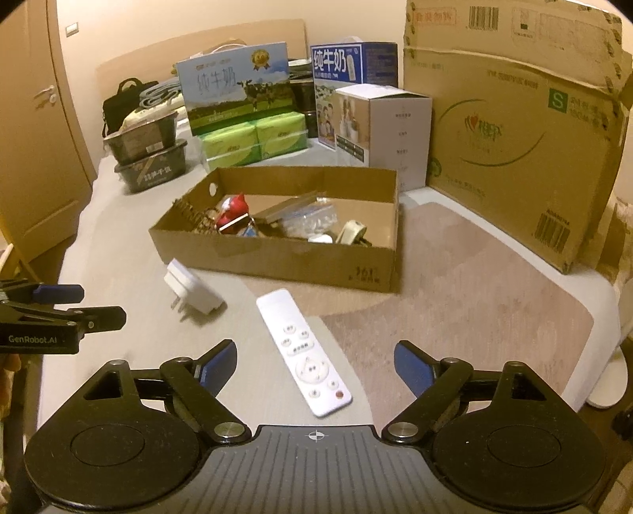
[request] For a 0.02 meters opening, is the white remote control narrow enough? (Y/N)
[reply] N
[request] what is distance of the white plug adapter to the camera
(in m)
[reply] 0.294 meters
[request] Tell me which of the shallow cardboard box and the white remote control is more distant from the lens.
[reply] The shallow cardboard box
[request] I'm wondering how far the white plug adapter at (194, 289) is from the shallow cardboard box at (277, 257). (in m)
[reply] 0.102 meters
